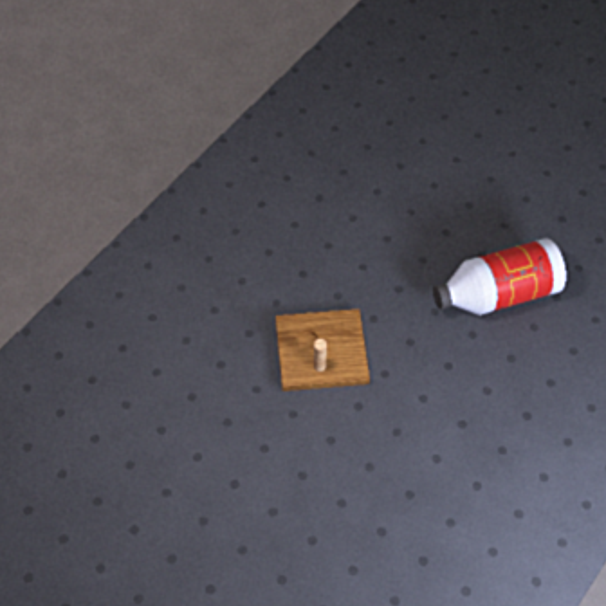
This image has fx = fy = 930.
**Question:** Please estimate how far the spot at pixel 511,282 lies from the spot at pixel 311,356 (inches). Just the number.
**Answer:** 10

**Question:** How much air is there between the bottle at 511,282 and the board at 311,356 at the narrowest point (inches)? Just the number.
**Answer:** 4

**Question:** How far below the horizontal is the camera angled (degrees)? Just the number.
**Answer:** 58

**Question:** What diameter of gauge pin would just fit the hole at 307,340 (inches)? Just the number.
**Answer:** 1

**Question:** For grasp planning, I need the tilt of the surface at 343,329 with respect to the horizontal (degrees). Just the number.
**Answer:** 0

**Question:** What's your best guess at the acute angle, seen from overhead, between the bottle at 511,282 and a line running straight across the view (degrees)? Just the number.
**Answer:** 19

